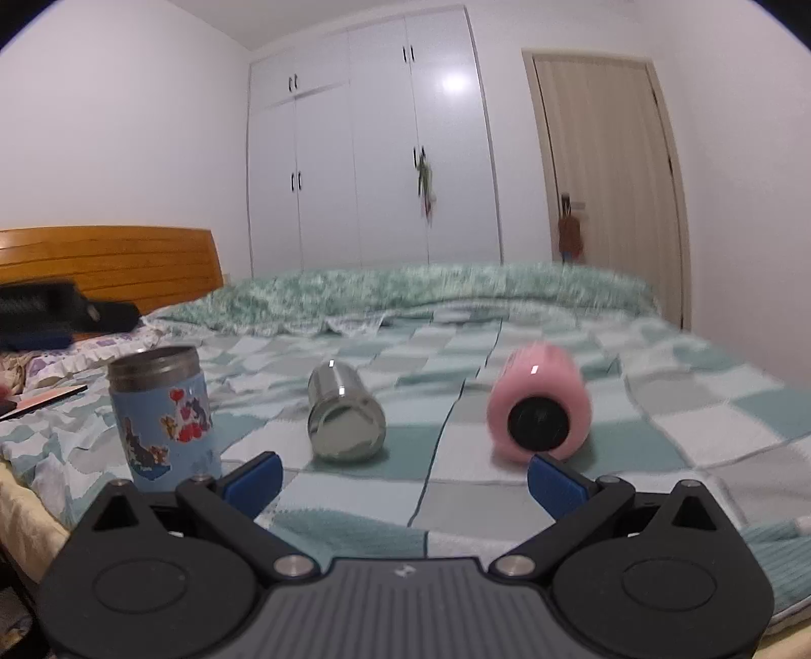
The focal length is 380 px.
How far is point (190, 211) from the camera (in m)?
1.869
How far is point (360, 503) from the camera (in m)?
0.238
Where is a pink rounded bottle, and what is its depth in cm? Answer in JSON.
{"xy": [540, 411], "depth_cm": 25.1}
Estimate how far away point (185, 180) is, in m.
1.788
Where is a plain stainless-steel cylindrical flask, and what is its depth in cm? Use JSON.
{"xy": [345, 411], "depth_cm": 29.1}
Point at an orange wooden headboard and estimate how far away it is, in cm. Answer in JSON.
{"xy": [112, 264], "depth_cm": 129.2}
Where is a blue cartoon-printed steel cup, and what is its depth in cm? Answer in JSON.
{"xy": [162, 416], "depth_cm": 21.8}
